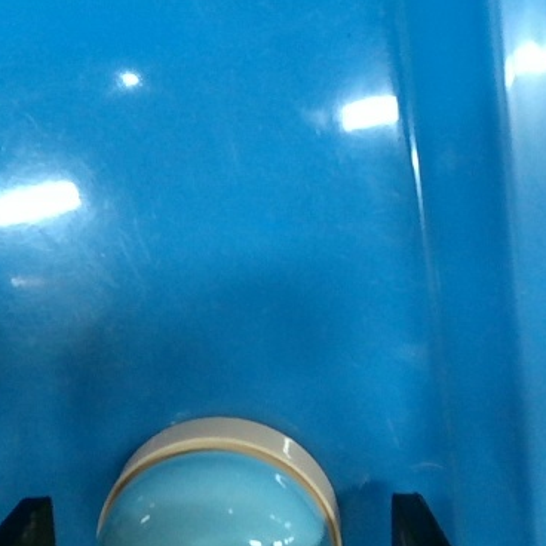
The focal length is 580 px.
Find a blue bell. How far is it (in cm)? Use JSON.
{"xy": [220, 540], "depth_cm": 12.8}
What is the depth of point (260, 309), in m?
0.150
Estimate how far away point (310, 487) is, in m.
0.143
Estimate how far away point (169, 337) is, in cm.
15.3
